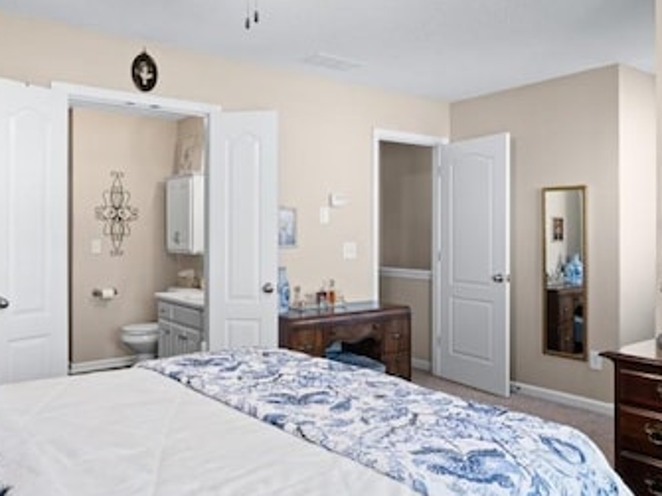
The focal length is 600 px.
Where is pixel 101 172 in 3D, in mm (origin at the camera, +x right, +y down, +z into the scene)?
(-2157, -704, 5642)

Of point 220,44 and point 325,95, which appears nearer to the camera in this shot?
point 220,44

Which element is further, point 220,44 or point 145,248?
point 145,248

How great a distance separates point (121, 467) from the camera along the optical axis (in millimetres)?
1370

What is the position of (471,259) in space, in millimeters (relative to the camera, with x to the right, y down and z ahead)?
(1192, 102, 5171)

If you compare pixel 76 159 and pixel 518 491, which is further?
pixel 76 159

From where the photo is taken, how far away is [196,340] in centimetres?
450

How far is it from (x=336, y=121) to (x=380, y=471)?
3802 mm

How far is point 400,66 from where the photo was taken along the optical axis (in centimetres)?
438

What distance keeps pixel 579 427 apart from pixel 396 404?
9.25ft

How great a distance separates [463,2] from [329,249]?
2.18 metres

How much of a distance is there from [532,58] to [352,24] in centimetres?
142

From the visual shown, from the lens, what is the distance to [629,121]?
4.38 m

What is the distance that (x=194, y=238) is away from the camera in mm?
5429

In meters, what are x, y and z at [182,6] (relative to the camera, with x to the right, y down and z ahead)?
(-0.80, -1.29, 3.25)

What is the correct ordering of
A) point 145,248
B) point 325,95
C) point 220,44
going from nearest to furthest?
point 220,44
point 325,95
point 145,248

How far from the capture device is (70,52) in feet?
11.7

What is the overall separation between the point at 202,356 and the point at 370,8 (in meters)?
2.07

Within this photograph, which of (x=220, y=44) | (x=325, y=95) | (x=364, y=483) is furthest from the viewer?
(x=325, y=95)

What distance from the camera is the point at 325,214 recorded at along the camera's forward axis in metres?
4.78

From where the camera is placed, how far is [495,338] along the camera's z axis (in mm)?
4966

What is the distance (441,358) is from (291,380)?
3.64 m

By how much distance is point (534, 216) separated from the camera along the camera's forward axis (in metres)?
4.88
